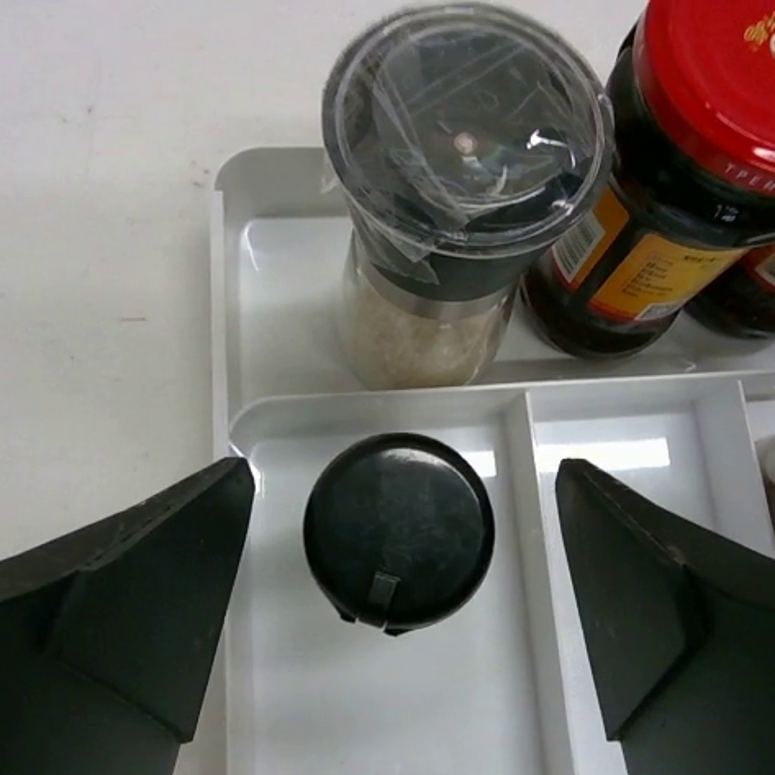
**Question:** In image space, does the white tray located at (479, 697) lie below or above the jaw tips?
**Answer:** Below

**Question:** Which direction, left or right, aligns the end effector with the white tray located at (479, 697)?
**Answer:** Right

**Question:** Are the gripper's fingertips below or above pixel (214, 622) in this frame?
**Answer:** Above

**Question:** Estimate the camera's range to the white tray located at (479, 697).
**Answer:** Around 22.6 cm

